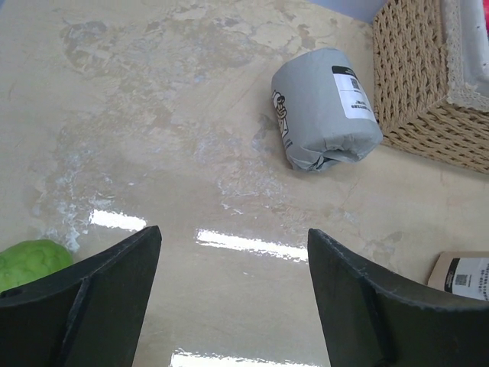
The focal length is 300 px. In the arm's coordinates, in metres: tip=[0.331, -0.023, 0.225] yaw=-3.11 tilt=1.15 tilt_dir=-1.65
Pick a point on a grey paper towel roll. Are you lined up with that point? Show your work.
Grey paper towel roll: pixel (328, 124)
Where the gripper would land if it went straight down: (195, 258)
Offset right in the image ~ 0.128 m
Offset up in the image ~ 0.140 m
Image right, in the arm's axes = (cos(yaw), sin(yaw)) = (cos(-3.11), sin(-3.11)) = (-1.000, -0.032)
Image up, in the arm's axes = (-sin(yaw), cos(yaw)) = (0.032, -1.000)
Move = offset right * image right + offset up * image up = 0.128 * (-1.000, -0.032) + 0.140 * (0.032, -1.000) = (-0.124, -0.144) m
Goal = tip + move = (0.331, -0.023) + (-0.124, -0.144) = (0.207, -0.167) m
Length of the move = sqrt((-0.124)**2 + (-0.144)**2) = 0.190 m
Lined up (within 0.02 m)? 0.190 >= 0.02, so no
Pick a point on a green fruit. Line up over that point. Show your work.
Green fruit: pixel (29, 260)
Where the gripper would land if it went straight down: (195, 258)
Offset right in the image ~ -0.143 m
Offset up in the image ~ -0.007 m
Image right, in the arm's axes = (cos(yaw), sin(yaw)) = (cos(-3.11), sin(-3.11)) = (-1.000, -0.032)
Image up, in the arm's axes = (-sin(yaw), cos(yaw)) = (0.032, -1.000)
Move = offset right * image right + offset up * image up = -0.143 * (-1.000, -0.032) + (-0.007) * (0.032, -1.000) = (0.143, 0.012) m
Goal = tip + move = (0.331, -0.023) + (0.143, 0.012) = (0.474, -0.011) m
Length of the move = sqrt(0.143**2 + 0.012**2) = 0.144 m
Lined up already (within 0.02 m)? 0.144 >= 0.02, so no
